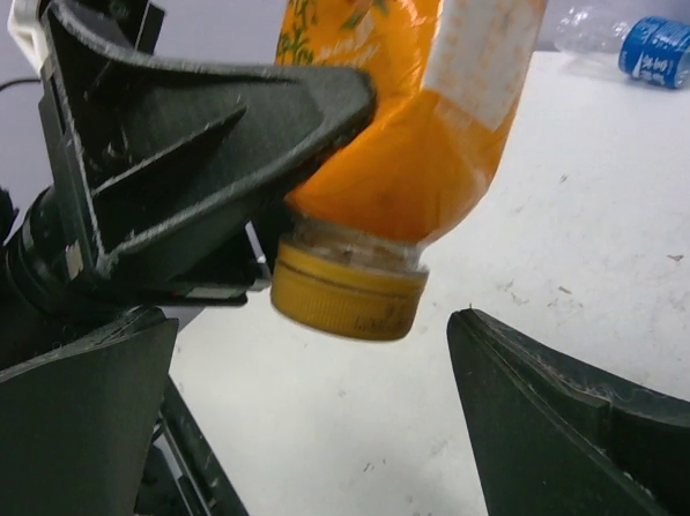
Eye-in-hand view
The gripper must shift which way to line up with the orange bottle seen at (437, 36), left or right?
right
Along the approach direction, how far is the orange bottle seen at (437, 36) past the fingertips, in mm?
13
